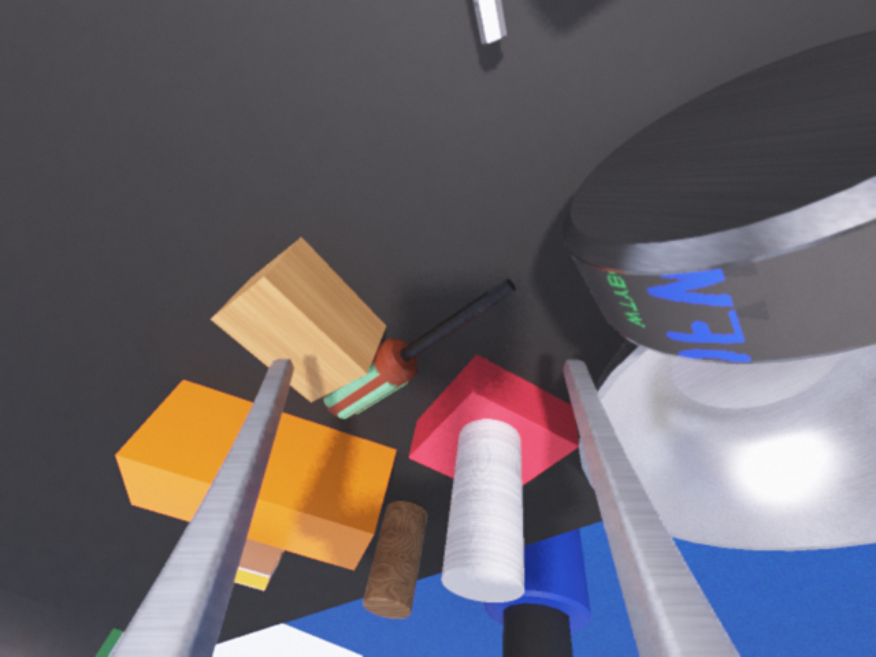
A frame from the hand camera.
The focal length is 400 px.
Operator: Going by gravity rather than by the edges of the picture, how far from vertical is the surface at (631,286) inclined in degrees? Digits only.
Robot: 41
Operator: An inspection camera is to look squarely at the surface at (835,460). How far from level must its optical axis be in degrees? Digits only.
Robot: 38
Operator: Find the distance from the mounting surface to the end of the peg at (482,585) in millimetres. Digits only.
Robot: 65
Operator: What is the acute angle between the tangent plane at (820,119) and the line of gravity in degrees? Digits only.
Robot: 0
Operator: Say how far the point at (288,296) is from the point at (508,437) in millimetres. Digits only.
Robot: 113
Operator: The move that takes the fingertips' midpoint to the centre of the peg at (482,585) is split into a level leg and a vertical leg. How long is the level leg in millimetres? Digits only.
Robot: 73
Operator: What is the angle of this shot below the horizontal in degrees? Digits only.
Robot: 51
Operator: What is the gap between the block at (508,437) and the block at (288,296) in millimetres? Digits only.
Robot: 46
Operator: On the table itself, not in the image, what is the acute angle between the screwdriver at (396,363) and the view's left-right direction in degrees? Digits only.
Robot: 44
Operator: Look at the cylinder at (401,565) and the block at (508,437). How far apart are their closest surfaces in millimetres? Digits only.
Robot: 84
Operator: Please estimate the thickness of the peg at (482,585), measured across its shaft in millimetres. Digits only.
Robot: 30
